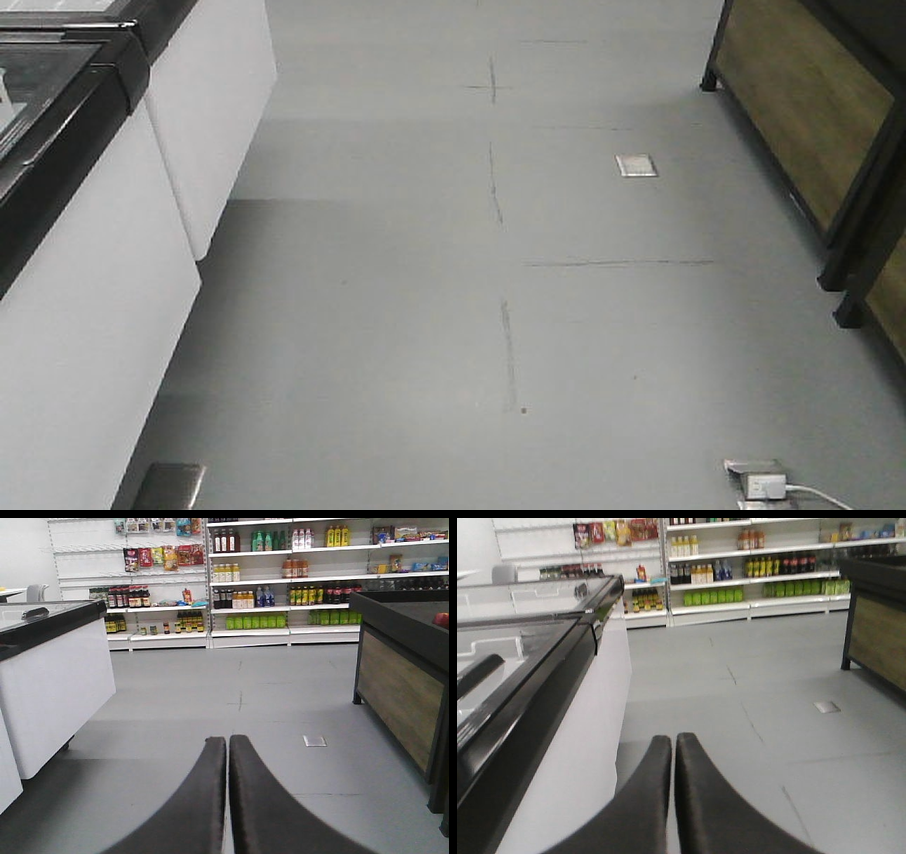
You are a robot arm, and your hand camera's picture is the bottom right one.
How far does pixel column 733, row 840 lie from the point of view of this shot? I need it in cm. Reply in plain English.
The camera is separated from pixel column 733, row 840 by 6.1 centimetres.
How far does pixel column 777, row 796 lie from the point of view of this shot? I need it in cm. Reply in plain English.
The camera is separated from pixel column 777, row 796 by 140.9 centimetres.
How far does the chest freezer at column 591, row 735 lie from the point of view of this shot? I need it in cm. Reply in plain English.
The camera is separated from the chest freezer at column 591, row 735 by 81.6 centimetres.
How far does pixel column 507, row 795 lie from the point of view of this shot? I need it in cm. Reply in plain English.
The camera is separated from pixel column 507, row 795 by 35.5 centimetres.
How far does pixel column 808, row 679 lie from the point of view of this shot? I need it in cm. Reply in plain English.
The camera is separated from pixel column 808, row 679 by 239.7 centimetres.
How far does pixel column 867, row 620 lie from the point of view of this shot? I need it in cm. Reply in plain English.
The camera is separated from pixel column 867, row 620 by 217.4 centimetres.
